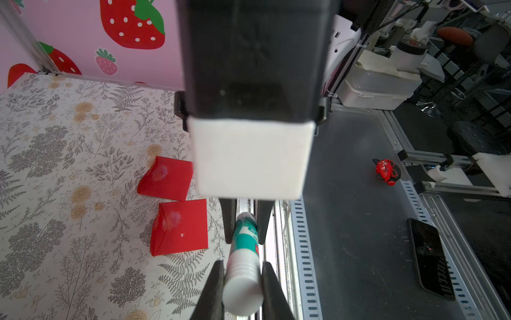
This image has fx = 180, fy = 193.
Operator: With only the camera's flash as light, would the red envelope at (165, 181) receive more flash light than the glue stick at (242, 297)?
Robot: No.
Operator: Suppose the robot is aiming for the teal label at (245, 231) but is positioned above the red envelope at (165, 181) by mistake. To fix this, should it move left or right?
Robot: Right.
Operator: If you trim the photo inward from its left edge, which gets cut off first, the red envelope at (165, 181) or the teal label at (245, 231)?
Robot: The red envelope.
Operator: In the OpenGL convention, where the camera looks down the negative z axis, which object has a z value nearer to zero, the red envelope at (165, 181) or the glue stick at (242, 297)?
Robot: The glue stick.
